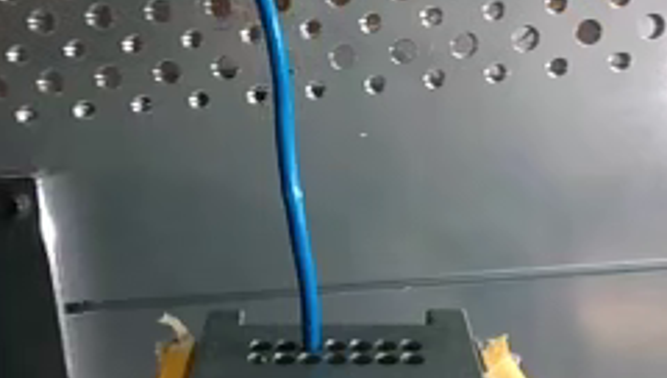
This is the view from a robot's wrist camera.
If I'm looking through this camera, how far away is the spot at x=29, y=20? Maybe 0.287m.
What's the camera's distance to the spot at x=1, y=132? Roughly 0.292m from the viewpoint.
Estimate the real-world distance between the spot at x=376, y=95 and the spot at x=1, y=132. Close to 0.131m.
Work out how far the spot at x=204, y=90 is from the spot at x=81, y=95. It comes to 0.042m.
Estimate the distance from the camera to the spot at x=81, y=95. It's 0.290m away.
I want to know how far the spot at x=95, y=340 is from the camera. I'd say 0.302m.
